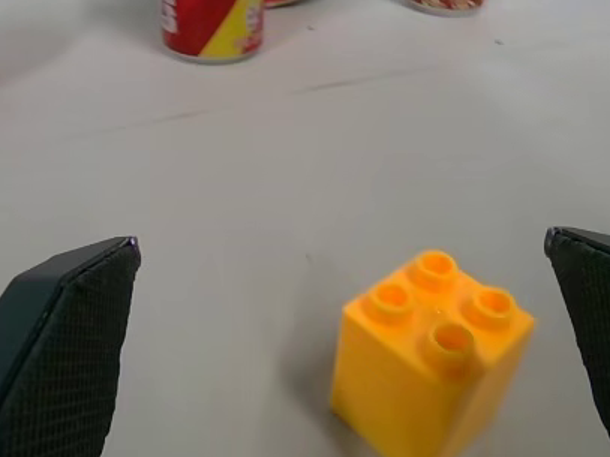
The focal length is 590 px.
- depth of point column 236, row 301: 7.1 in
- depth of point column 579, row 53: 14.3 in
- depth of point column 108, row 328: 3.4 in
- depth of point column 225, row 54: 12.0 in
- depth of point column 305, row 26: 14.1 in
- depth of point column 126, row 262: 3.8 in
